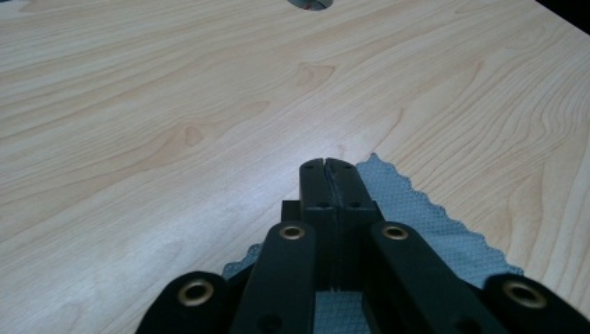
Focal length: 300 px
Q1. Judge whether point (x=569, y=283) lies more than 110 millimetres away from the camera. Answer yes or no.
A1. Yes

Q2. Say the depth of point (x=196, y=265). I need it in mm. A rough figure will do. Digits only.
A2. 156

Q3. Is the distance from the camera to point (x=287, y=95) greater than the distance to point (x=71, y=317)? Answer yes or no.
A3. Yes

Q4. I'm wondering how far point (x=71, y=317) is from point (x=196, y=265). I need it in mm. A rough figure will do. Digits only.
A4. 58

